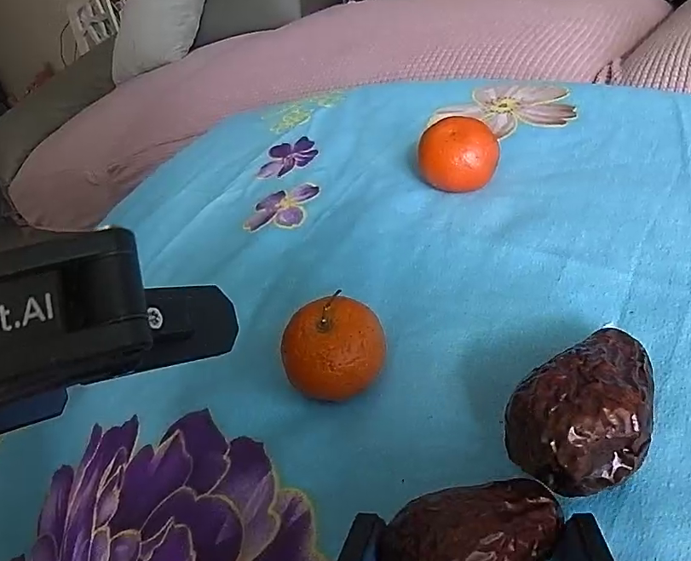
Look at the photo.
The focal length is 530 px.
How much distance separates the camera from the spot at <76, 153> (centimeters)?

96 cm.

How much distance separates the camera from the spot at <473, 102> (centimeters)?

30 cm.

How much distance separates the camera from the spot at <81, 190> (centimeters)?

92 cm.

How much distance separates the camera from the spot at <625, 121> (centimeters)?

24 cm.

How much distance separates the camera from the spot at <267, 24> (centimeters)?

112 cm.

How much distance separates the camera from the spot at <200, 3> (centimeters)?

117 cm.

